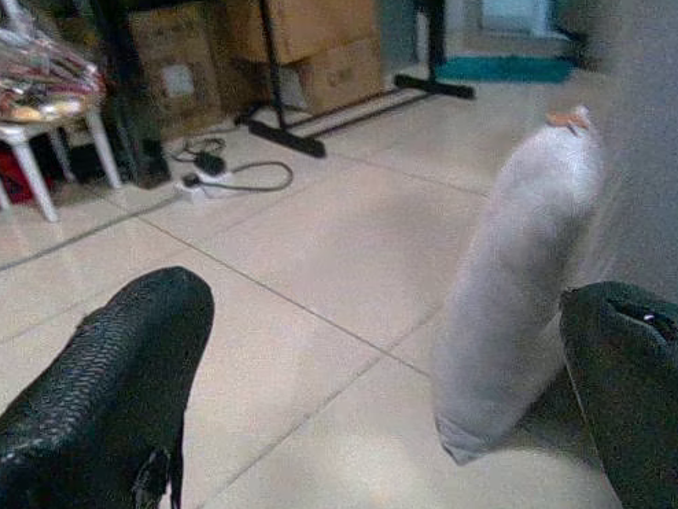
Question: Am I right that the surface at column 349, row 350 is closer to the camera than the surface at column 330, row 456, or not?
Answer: no

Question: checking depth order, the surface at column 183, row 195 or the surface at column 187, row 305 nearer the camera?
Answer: Of the surface at column 183, row 195 and the surface at column 187, row 305, nearest the camera position is the surface at column 187, row 305.

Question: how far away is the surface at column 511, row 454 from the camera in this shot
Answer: The surface at column 511, row 454 sits 703 millimetres from the camera.

